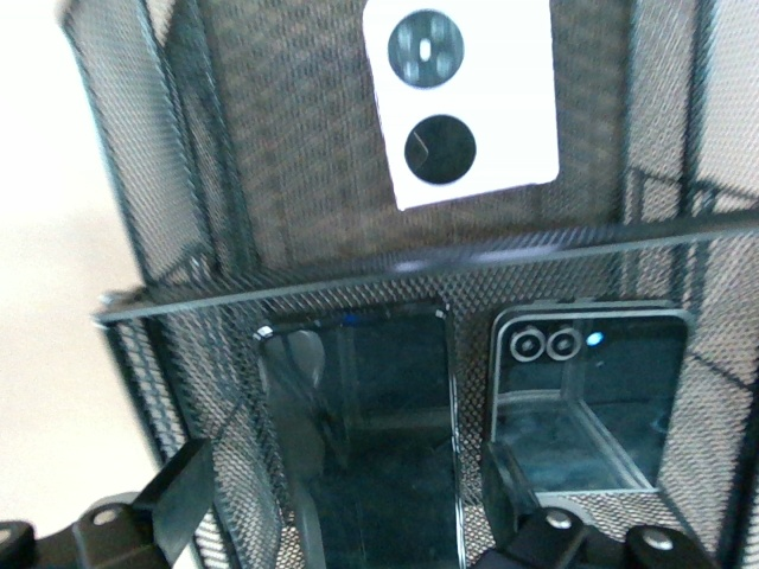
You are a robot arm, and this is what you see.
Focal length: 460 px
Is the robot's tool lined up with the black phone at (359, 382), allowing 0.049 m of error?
yep
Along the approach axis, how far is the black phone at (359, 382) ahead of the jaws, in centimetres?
2.0 cm
